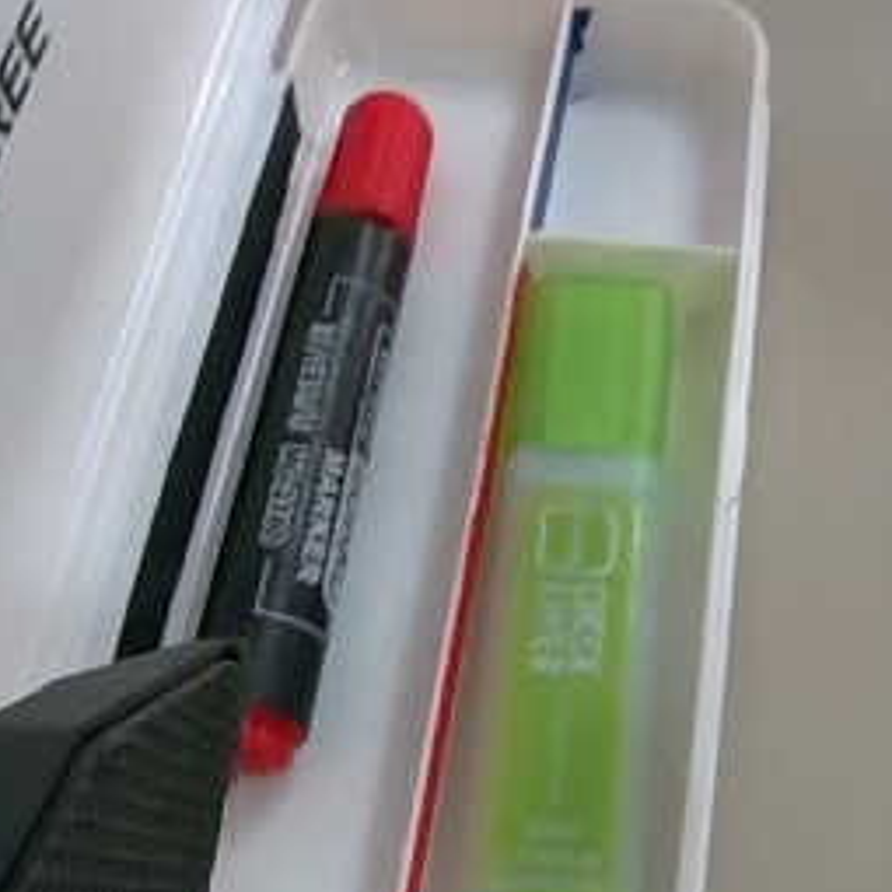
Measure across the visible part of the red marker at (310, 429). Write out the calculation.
Actual size ≈ 1.7 cm
Edge pixels: (259, 418), (368, 442)
Size in pixels = sqrt((368 - 259)^2 + (442 - 418)^2) = 112 px
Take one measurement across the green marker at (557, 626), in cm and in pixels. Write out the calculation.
Actual size ≈ 2.2 cm
Edge pixels: (499, 622), (652, 634)
Size in pixels = sqrt((652 - 499)^2 + (634 - 622)^2) = 153 px
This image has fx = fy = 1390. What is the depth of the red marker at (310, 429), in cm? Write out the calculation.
Distance = focal length * actual size / size in pixels = 1390 * 1.7 / 112 = 21.1 cm
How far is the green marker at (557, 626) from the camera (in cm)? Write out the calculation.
Distance = focal length * actual size / size in pixels = 1390 * 2.2 / 153 = 20.0 cm
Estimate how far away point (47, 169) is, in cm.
19.2
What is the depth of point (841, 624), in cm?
21.0
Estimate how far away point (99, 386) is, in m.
0.208
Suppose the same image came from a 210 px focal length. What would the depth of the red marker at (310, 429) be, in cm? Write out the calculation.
Distance = focal length * actual size / size in pixels = 210 * 1.7 / 112 = 3.2 cm
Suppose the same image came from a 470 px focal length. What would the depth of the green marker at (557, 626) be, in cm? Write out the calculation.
Distance = focal length * actual size / size in pixels = 470 * 2.2 / 153 = 6.8 cm
